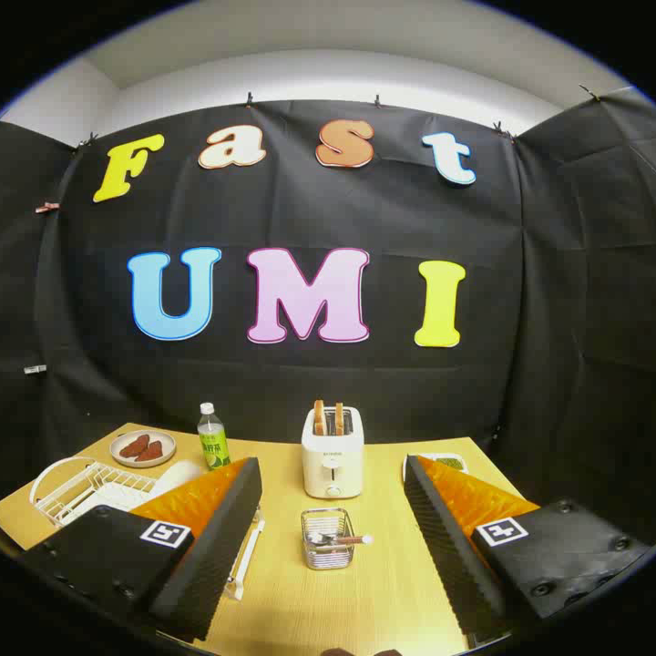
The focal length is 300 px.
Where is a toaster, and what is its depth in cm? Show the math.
Position in the image: (332, 453)
Endpoints: (302, 452), (363, 452)
Size in the image = 363 - 302 = 61 px
Real size ≈ 11.0 cm
Depth = focal length · real size / size in the image = 300 · 11.0 / 61 = 54.1 cm
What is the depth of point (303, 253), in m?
0.802
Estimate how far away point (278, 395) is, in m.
0.837
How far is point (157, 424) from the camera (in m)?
0.842
